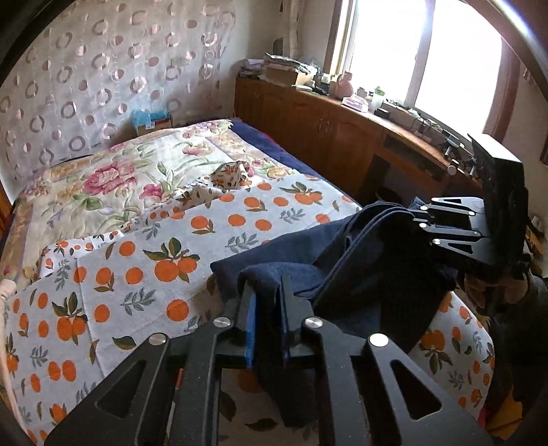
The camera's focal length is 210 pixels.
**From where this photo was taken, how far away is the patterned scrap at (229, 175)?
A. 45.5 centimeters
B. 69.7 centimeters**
B. 69.7 centimeters

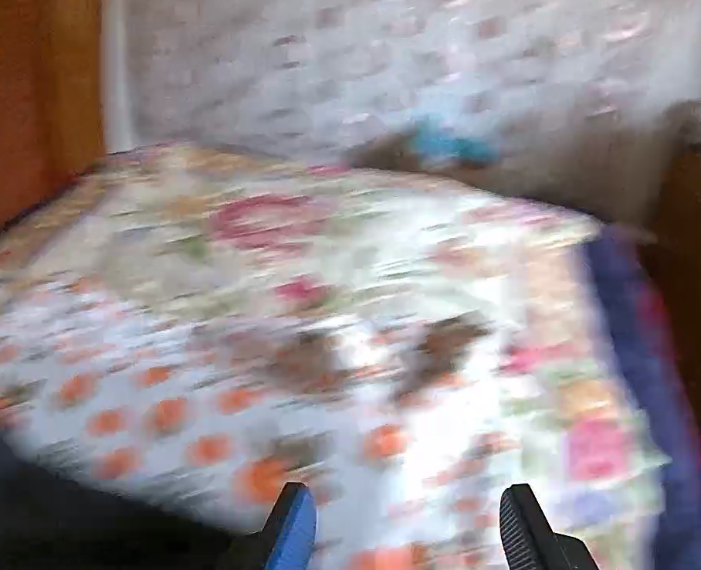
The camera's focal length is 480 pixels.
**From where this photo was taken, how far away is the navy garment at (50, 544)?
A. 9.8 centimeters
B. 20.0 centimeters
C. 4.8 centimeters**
B. 20.0 centimeters

